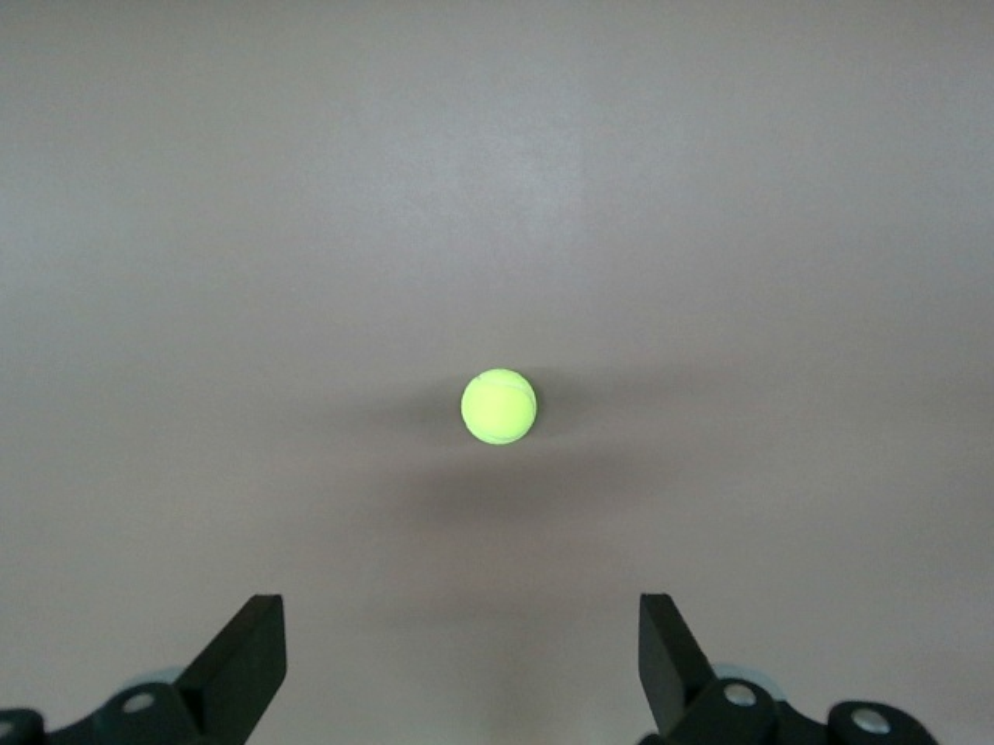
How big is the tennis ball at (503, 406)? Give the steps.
True size ≈ 6.3 cm
Opposite edges: (460, 406), (538, 406)
Size in the image = 538 − 460 = 78 px
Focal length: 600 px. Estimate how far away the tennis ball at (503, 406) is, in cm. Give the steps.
Distance from the camera = focal length × true size / size in the image = 600 × 6.3 / 78 = 48.5 cm
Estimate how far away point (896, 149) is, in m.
0.51
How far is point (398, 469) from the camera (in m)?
0.58
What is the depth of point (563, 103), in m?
0.51
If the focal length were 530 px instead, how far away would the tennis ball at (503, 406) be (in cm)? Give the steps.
Distance from the camera = focal length × true size / size in the image = 530 × 6.3 / 78 = 42.8 cm
